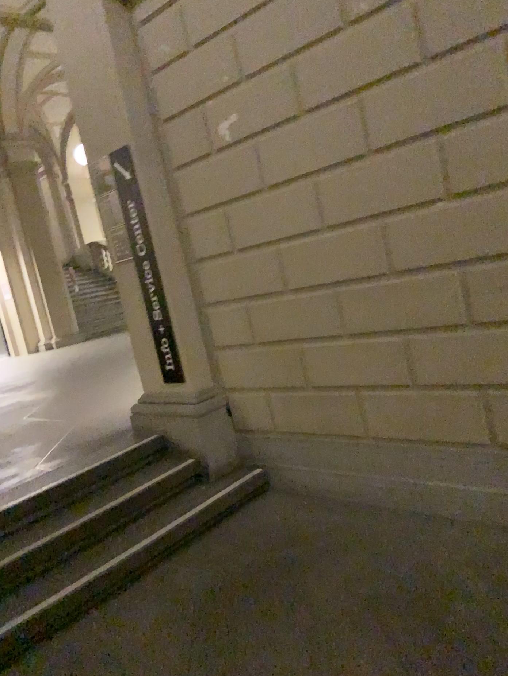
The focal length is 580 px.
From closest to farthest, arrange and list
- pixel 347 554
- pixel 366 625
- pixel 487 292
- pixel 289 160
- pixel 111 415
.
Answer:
1. pixel 366 625
2. pixel 487 292
3. pixel 347 554
4. pixel 289 160
5. pixel 111 415

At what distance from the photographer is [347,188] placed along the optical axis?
276 centimetres

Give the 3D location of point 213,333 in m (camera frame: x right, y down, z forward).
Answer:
(-0.26, -0.03, 3.65)

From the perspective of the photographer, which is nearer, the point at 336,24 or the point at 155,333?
the point at 336,24

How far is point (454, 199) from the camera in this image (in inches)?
95.5

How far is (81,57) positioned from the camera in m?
3.61

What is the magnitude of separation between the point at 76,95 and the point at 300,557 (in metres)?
3.10

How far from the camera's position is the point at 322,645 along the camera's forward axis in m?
2.11

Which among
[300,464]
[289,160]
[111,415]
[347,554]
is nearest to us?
[347,554]

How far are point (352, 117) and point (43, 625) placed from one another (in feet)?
8.70

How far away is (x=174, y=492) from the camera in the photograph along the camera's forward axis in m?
3.47

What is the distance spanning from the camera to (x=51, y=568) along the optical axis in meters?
2.85

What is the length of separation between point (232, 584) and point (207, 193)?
210 cm

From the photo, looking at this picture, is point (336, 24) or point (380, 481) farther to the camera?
point (380, 481)

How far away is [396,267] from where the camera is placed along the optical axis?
269cm

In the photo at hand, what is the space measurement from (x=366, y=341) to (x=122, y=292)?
1.76 m

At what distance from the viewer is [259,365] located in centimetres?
345

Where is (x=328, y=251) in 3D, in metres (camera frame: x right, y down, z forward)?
(0.37, -0.44, 2.92)

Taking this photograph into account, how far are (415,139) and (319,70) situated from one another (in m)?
0.60

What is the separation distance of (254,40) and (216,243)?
3.62ft

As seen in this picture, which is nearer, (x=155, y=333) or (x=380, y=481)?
(x=380, y=481)

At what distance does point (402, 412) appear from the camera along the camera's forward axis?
2.88 metres

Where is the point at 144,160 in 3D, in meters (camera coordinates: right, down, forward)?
(-0.66, -1.07, 3.51)
